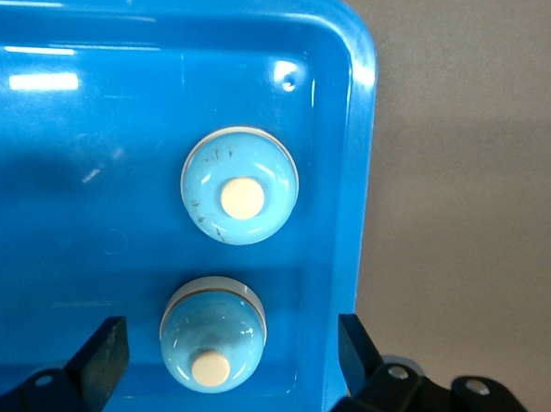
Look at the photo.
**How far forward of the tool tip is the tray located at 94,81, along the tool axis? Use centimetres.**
roughly 4.0 cm

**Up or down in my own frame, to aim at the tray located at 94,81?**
up

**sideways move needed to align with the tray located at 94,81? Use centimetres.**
left: 7.5 cm

